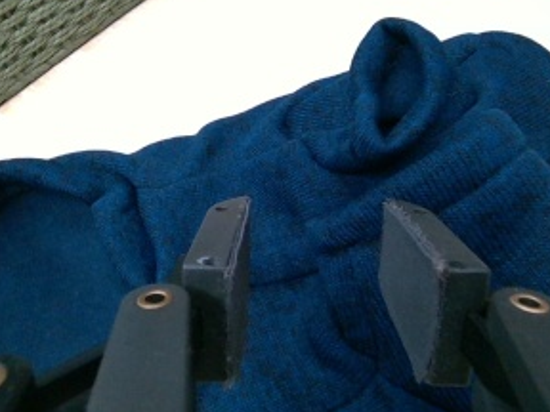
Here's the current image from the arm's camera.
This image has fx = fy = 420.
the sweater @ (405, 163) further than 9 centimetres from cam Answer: yes
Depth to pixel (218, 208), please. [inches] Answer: around 4.0 inches
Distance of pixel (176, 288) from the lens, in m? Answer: around 0.072 metres
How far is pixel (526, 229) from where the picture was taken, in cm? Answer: around 13.1 centimetres
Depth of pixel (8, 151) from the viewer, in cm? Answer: around 29.0 centimetres
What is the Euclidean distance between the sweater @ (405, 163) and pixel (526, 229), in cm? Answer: around 5.2 centimetres
